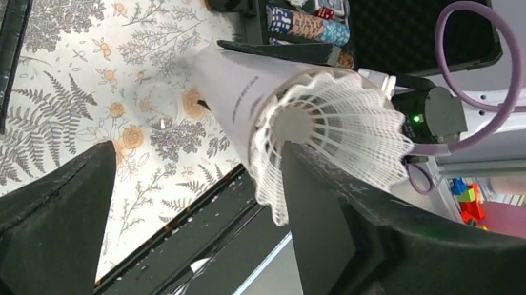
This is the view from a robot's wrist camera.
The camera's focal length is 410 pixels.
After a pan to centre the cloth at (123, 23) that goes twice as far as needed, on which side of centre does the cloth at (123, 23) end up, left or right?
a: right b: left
a
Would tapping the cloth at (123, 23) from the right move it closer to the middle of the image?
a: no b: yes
a
